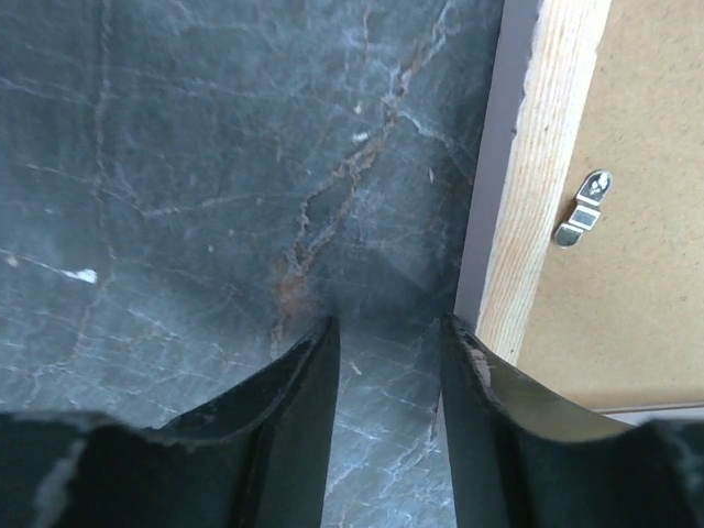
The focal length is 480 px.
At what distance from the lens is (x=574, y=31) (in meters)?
0.092

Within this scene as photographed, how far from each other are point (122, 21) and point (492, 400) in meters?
0.108

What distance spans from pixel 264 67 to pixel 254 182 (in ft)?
0.093

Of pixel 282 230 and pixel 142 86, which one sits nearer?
pixel 142 86

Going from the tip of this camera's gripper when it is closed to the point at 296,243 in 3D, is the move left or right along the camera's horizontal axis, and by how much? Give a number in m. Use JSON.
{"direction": "left", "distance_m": 0.027}

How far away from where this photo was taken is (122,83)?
0.368 ft

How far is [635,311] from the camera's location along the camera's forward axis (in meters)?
0.143

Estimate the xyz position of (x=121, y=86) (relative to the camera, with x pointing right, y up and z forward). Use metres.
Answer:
(-0.052, 0.040, 0.113)

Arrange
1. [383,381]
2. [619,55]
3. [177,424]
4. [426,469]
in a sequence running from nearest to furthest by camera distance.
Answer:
[177,424] < [619,55] < [383,381] < [426,469]

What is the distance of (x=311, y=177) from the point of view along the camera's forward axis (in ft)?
0.414

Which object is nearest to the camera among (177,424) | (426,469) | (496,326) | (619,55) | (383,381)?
(177,424)

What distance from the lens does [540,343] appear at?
14.8 cm

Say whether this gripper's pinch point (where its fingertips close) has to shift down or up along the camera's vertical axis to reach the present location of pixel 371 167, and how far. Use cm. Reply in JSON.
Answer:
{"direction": "up", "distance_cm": 4.4}

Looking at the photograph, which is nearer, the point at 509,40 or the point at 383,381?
the point at 509,40

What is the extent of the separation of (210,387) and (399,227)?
8.4 centimetres

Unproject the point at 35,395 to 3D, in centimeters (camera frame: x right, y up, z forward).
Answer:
(-10.0, -4.2, 15.9)

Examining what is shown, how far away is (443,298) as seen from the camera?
149 millimetres

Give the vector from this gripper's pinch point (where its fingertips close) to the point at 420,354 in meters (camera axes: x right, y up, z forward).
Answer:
(0.012, -0.012, 0.012)

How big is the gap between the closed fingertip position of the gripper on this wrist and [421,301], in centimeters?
1.3

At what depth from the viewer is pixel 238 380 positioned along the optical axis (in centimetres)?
16.1

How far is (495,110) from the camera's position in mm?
114

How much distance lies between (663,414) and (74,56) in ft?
0.683

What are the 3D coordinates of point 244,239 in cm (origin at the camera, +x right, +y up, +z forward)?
(-2.9, 0.7, 13.4)

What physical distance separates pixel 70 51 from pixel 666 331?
18.3 centimetres

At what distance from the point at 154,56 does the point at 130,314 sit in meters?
0.073

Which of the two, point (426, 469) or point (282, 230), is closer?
point (282, 230)

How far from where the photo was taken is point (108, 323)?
14.6 cm
